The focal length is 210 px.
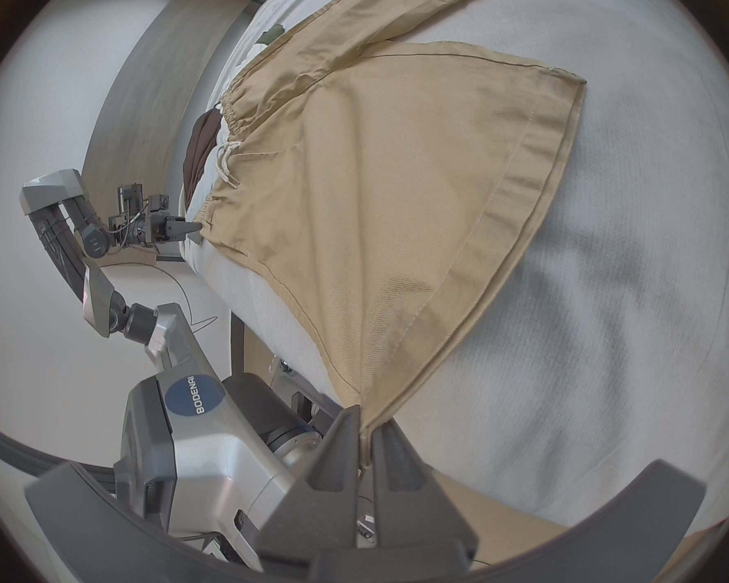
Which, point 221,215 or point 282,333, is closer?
point 282,333

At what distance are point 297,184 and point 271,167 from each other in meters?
0.076

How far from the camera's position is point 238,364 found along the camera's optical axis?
1278 millimetres

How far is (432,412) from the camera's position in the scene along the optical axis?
5.30 inches

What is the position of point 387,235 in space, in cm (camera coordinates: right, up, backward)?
(1.5, 3.7, -13.7)

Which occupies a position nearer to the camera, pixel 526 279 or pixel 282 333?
pixel 526 279

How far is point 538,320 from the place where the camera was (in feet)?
0.311

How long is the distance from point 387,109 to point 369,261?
4.82 inches

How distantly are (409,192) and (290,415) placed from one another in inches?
13.07

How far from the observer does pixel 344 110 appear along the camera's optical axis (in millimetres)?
158

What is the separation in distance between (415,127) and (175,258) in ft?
3.527

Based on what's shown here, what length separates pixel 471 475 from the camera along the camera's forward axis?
0.122 m

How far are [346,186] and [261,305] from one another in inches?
7.55

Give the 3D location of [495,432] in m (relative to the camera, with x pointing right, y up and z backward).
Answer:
(0.085, -0.090, -0.108)

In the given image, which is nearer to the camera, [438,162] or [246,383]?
[438,162]

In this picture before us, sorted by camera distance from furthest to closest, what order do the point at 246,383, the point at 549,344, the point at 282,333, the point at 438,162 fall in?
the point at 246,383 > the point at 282,333 > the point at 438,162 > the point at 549,344

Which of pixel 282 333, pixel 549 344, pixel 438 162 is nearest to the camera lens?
pixel 549 344

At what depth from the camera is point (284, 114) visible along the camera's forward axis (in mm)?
213

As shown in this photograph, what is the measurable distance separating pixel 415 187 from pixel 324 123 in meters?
0.120

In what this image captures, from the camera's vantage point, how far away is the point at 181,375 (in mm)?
223

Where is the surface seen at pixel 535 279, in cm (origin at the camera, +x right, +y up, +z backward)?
(9.2, 0.7, -9.5)

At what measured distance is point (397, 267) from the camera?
0.425 feet

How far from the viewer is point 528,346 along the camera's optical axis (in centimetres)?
9.8
